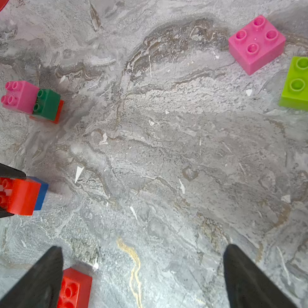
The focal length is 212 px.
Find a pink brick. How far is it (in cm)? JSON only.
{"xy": [257, 43], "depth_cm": 17.5}
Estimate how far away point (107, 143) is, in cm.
24.9
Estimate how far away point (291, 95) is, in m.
0.16
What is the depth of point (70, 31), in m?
0.33
